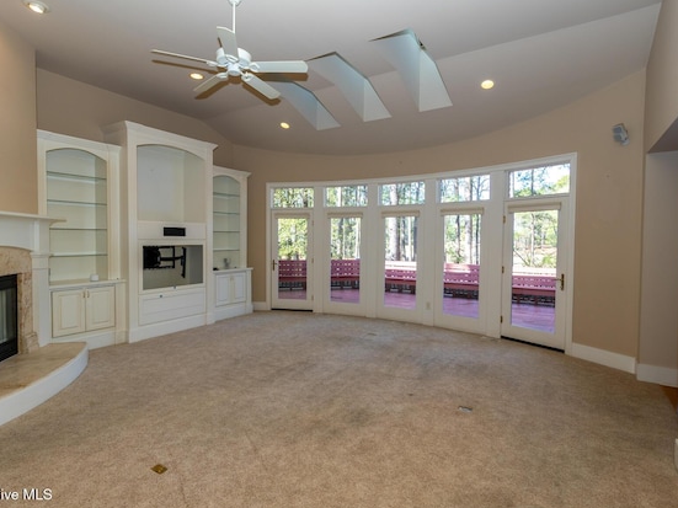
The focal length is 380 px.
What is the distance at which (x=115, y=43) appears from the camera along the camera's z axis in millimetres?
3988

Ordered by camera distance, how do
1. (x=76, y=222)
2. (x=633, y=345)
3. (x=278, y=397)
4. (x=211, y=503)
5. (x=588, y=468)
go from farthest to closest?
(x=76, y=222) > (x=633, y=345) > (x=278, y=397) > (x=588, y=468) > (x=211, y=503)

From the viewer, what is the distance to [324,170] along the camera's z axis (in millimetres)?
6983

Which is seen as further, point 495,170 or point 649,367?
point 495,170

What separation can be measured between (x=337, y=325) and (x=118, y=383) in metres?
3.25

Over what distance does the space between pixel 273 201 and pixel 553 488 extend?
6147 mm

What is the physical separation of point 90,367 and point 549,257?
550 centimetres

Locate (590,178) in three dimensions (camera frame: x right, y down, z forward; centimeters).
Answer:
(285, -85, 437)

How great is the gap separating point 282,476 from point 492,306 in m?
4.12

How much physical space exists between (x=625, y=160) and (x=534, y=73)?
4.36ft

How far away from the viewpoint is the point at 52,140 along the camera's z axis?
14.4 feet

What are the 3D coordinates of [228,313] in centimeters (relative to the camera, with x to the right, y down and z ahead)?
(-192, 102, 657)

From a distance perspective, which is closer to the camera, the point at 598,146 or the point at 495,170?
the point at 598,146

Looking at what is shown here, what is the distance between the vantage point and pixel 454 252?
5.83 m

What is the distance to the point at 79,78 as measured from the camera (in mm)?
4817

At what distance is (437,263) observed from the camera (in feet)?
19.7

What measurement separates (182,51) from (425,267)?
439cm

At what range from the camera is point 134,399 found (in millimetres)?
3257

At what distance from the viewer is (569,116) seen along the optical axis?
4.53 metres

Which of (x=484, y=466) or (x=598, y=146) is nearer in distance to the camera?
(x=484, y=466)

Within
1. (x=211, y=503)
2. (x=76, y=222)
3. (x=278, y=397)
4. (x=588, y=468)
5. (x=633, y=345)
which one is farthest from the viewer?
(x=76, y=222)

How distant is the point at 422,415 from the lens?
9.91ft

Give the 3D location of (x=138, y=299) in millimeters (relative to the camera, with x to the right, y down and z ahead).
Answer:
(-2683, 610, 5073)
